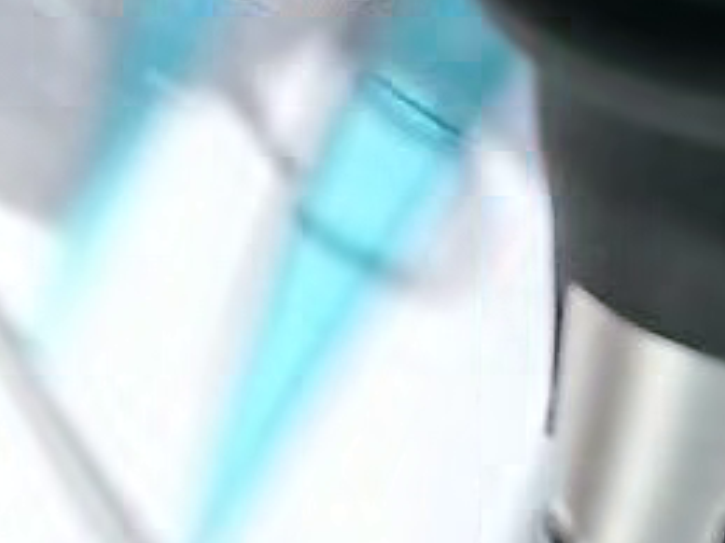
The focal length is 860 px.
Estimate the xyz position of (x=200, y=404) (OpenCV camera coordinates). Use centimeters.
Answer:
(-4.4, 3.6, 23.3)

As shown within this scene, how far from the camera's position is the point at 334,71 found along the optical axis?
0.692 feet

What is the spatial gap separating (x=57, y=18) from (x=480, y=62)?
0.180 metres

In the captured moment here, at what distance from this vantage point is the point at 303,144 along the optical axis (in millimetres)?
217

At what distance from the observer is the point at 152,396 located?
0.246 meters

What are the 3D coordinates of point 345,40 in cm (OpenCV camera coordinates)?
(-0.4, -5.7, 20.9)

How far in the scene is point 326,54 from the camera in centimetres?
21.3

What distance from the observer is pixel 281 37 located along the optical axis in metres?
0.223

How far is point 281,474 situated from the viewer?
0.213 meters

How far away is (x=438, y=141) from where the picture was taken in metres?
0.191

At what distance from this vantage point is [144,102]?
0.851ft

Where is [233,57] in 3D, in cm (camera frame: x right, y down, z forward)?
(-3.6, -6.0, 23.5)

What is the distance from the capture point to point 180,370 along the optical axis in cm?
23.9
